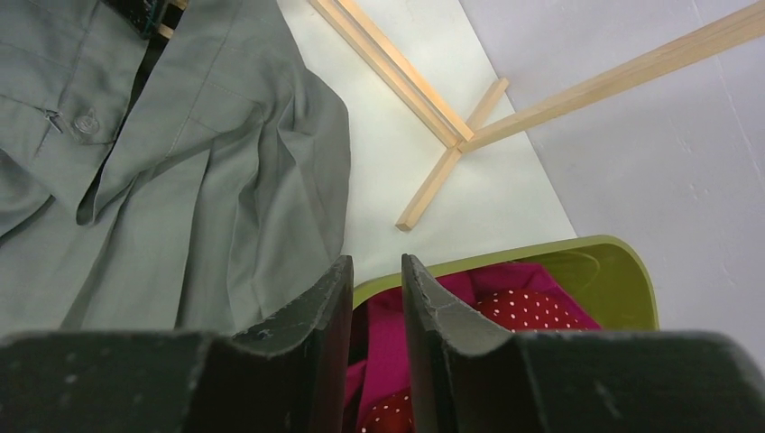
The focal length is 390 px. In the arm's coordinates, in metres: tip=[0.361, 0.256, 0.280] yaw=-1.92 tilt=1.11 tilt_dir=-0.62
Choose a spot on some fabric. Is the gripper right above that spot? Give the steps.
Fabric: pixel (173, 202)
Where the gripper would land: (266, 271)
Gap right in the image ~ -0.073 m
Gap up in the image ~ 0.058 m
Image right, in the arm's axes = (cos(yaw), sin(yaw)) = (cos(-1.92), sin(-1.92)) = (-0.342, -0.940)
Image up, in the arm's axes = (-sin(yaw), cos(yaw)) = (0.940, -0.342)
Move = gap right * image right + gap up * image up = -0.073 * (-0.342, -0.940) + 0.058 * (0.940, -0.342) = (0.079, 0.049) m
New position = tip + move = (0.361, 0.256) + (0.079, 0.049) = (0.440, 0.305) m
Length of the move = sqrt(0.079**2 + 0.049**2) = 0.093 m
Lined up (within 0.02 m)? 0.093 >= 0.02, so no
